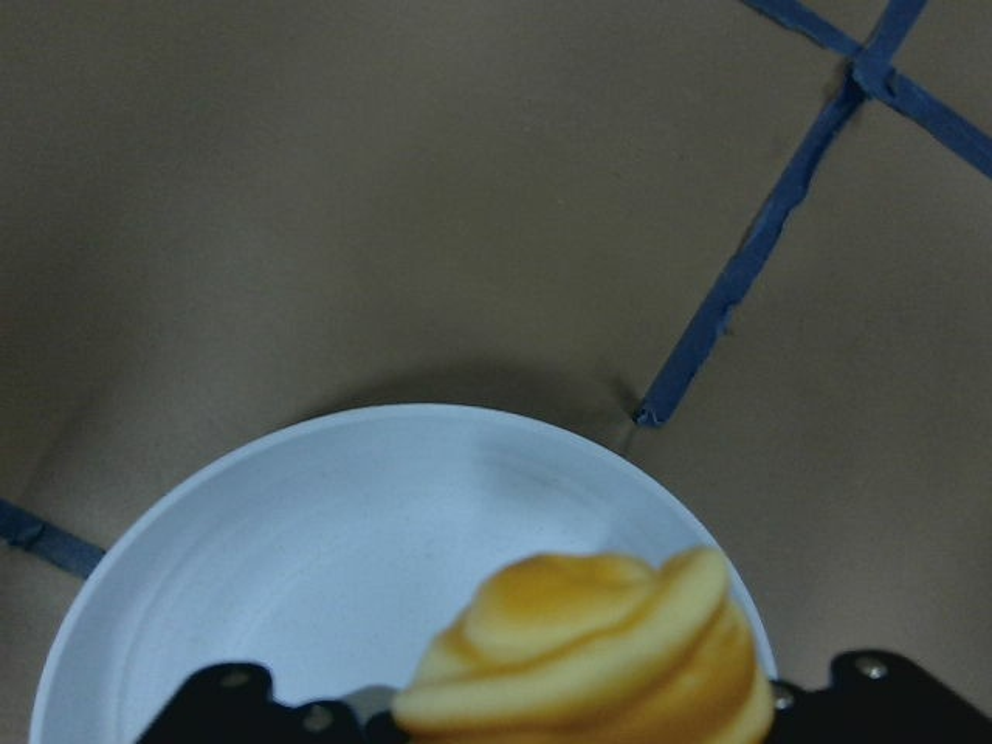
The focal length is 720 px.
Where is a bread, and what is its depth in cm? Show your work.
Pixel: (614, 650)
Opposite edges: (431, 646), (752, 646)
Apparent size = 752 − 431 = 321 px
Real size ≈ 5.7 cm
Distance = focal length × real size / apparent size = 720 × 5.7 / 321 = 12.8 cm
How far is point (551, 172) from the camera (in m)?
0.21
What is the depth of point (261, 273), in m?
0.20
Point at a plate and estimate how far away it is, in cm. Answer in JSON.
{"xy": [318, 551], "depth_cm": 20.5}
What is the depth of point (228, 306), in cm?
20.3
